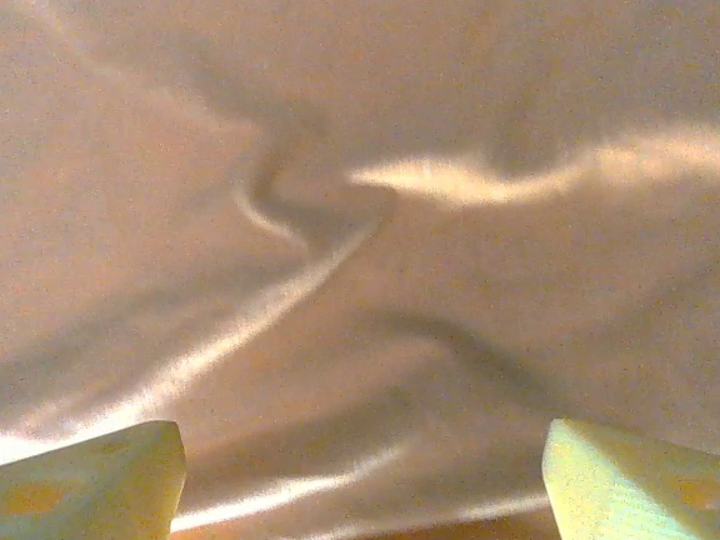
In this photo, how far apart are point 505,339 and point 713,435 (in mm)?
63

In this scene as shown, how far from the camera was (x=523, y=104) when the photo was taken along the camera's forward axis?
14.0 centimetres

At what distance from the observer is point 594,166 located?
0.453 feet

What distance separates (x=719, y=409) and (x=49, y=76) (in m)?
0.240

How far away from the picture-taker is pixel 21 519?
0.198 feet

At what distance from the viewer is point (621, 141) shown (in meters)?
0.136

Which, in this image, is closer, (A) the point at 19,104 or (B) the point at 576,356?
(B) the point at 576,356

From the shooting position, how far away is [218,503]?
0.575ft

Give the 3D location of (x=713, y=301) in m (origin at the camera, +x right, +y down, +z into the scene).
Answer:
(0.098, 0.009, 0.136)

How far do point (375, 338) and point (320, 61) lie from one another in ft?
0.289

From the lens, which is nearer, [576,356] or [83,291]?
[576,356]

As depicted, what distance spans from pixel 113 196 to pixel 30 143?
0.128ft

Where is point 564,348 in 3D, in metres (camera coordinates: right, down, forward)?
(0.061, 0.023, 0.145)

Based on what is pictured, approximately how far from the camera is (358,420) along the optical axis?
6.33 inches

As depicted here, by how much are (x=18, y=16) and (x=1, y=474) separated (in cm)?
17.1

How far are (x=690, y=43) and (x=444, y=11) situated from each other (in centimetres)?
6.7

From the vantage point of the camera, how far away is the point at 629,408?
0.471ft

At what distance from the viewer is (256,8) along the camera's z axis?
0.500 ft

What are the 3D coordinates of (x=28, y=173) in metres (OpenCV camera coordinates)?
(-0.122, -0.036, 0.177)

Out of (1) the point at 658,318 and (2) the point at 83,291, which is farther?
(2) the point at 83,291

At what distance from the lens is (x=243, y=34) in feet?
0.506
